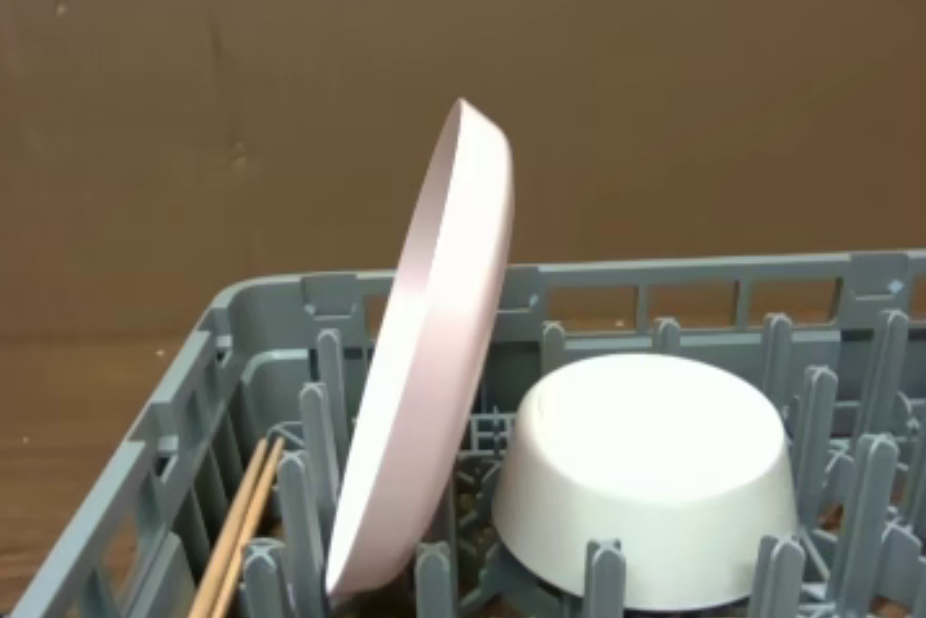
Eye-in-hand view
How wide is the small white cup at (647,458) where the fingers would close on it? Answer in meters. Number only.
0.103
closer one? the plate at (451,265) / the small white cup at (647,458)
plate
